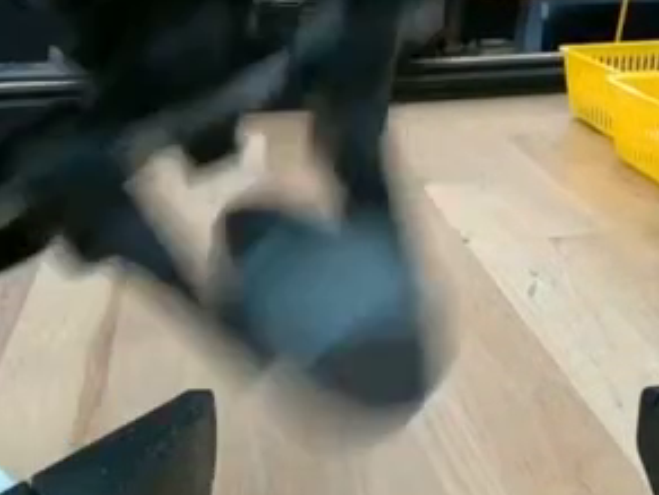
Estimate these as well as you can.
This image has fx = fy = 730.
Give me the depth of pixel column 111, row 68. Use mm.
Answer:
200mm from the camera.
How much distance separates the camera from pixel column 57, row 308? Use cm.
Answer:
The depth is 36.5cm.
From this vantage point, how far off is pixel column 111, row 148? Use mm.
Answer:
About 195mm.
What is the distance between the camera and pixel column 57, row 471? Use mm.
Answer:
Close to 75mm.
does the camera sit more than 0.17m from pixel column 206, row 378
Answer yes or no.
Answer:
yes
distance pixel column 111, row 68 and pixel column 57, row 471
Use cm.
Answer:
I'd say 14.6cm.
